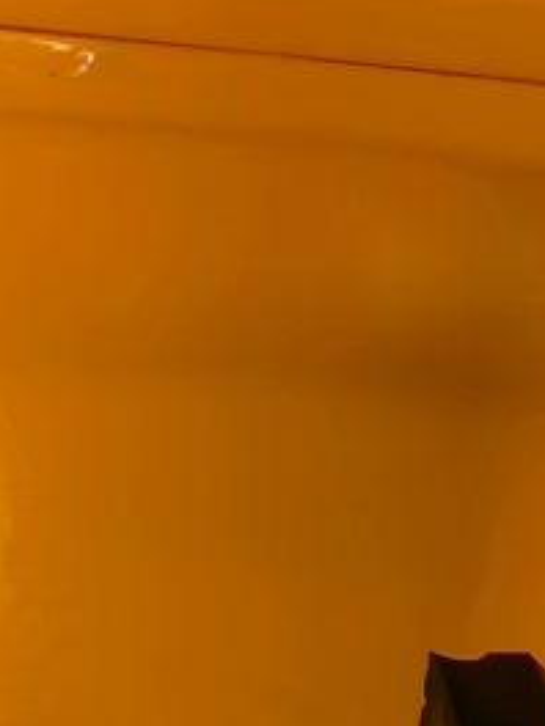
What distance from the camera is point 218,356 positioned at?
10.95 inches

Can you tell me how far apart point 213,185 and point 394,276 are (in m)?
0.052

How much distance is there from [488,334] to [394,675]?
0.111 m

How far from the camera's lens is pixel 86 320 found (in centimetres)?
26.9

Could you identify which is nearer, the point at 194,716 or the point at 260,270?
the point at 260,270

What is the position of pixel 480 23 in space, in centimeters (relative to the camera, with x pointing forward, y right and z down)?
(18.1, 3.6, -5.8)

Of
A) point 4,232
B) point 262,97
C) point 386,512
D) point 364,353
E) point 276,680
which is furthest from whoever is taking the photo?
point 276,680

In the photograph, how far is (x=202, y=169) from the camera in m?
0.254

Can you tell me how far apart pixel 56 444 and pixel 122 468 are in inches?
0.74

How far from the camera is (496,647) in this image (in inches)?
13.19

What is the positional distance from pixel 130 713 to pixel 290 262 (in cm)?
14.6

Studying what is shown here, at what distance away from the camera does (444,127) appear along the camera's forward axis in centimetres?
18.9

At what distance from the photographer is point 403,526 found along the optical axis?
1.020 feet

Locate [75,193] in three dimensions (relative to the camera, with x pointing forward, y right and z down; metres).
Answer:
(0.252, -0.047, -0.040)

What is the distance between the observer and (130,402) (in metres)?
0.281

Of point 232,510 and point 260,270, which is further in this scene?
point 232,510

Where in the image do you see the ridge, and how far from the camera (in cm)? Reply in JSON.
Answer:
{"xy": [218, 59], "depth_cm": 17.9}

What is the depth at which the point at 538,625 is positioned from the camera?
334 millimetres
